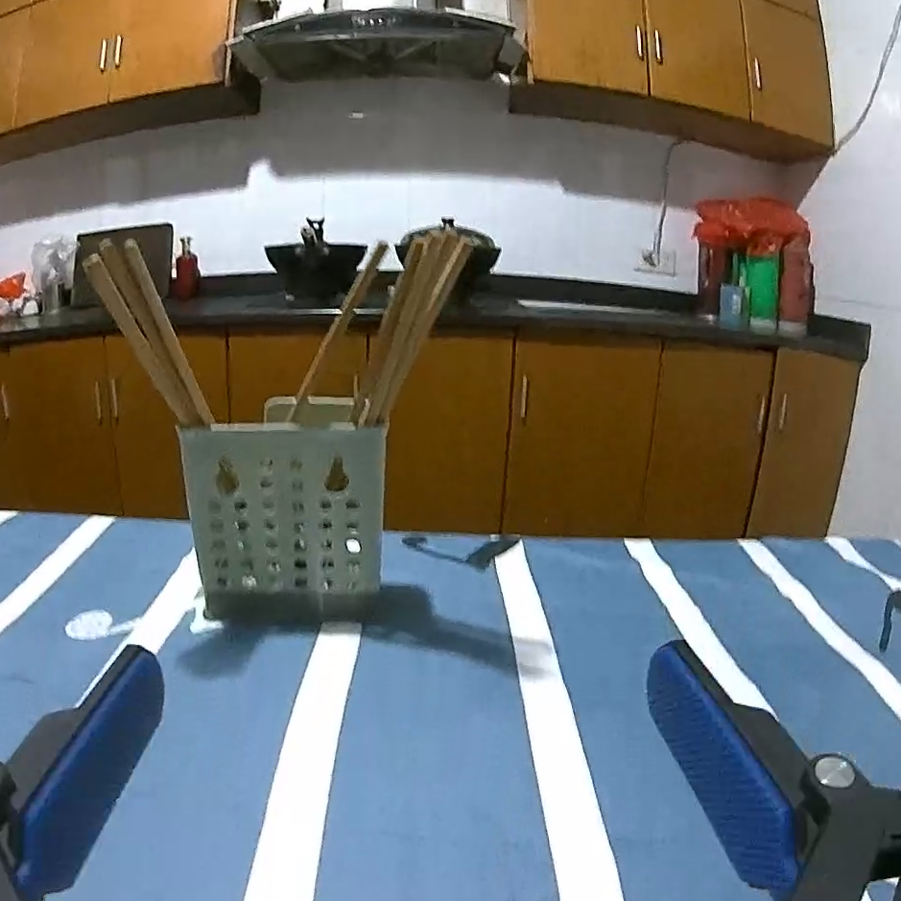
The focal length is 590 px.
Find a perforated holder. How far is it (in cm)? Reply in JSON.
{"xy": [285, 500], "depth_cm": 37.4}
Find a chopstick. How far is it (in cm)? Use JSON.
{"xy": [130, 245], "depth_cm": 27.5}
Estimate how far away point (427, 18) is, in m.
1.291
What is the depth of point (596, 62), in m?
1.384
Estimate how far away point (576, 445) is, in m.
1.593
